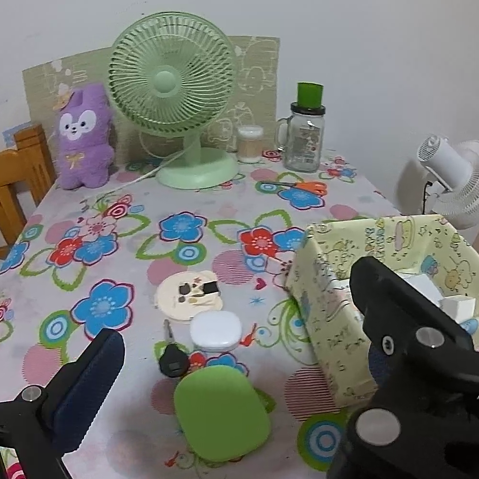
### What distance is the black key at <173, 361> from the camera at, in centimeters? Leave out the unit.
27.1

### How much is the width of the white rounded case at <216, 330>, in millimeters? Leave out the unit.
52

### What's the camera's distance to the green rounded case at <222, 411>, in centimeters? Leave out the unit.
22.9

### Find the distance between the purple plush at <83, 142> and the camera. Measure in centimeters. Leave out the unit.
50.6

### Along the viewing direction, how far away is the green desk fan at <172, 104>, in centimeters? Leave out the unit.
40.6

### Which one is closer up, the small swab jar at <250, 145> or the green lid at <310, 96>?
green lid

